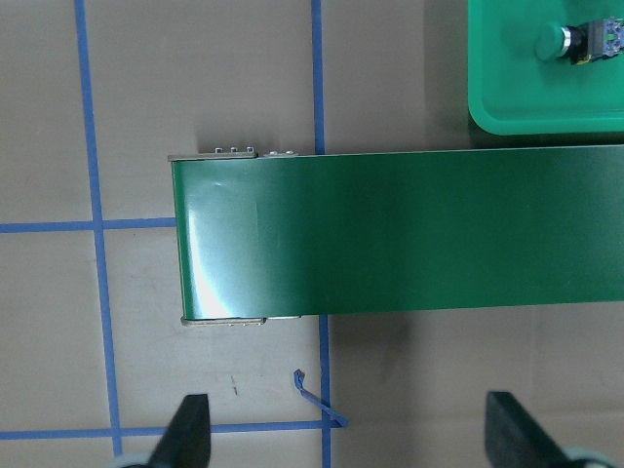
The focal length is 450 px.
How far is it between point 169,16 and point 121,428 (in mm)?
454

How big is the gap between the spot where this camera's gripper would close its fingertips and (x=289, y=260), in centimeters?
26.4

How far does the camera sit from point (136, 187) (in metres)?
0.480

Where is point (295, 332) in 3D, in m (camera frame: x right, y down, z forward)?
(-0.023, 0.112, 0.506)

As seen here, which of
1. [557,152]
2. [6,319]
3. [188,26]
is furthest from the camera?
[6,319]

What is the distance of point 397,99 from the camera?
1.564 ft

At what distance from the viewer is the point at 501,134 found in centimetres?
45.5

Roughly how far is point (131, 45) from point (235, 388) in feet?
1.266

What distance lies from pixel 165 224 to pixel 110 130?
11.3cm

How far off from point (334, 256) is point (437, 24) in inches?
10.49

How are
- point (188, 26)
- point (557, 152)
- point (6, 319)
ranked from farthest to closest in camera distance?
point (6, 319), point (188, 26), point (557, 152)

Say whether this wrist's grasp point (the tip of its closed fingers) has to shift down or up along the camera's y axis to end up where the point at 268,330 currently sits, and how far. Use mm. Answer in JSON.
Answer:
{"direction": "down", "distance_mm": 50}

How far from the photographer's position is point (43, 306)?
0.493 m

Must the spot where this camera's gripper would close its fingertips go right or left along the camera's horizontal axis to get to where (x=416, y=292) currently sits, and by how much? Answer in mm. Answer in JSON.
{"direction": "right", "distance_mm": 83}

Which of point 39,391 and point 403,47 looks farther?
point 39,391

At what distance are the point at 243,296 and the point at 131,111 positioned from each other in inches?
9.04

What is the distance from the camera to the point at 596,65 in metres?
0.477

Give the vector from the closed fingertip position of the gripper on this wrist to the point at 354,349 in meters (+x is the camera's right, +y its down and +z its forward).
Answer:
(0.031, 0.073, 0.350)

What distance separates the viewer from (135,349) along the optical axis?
50.3cm

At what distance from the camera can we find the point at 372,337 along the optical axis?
509 millimetres

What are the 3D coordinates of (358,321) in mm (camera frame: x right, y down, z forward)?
(47, 99, 506)

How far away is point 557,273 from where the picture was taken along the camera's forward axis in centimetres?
42.8

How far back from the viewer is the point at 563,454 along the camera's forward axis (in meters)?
0.110

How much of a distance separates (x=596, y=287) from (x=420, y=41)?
30.0 centimetres

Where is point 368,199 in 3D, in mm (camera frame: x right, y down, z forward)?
(48, -31, 414)

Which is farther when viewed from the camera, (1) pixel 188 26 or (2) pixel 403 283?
(1) pixel 188 26
